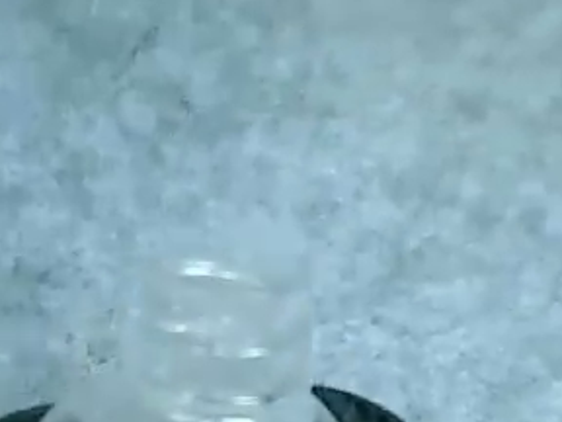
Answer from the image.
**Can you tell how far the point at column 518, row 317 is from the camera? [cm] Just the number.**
14.6

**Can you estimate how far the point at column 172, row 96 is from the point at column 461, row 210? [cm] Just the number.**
4.9

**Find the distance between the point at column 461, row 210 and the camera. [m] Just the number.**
0.141

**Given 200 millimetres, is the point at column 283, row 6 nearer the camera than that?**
Yes.

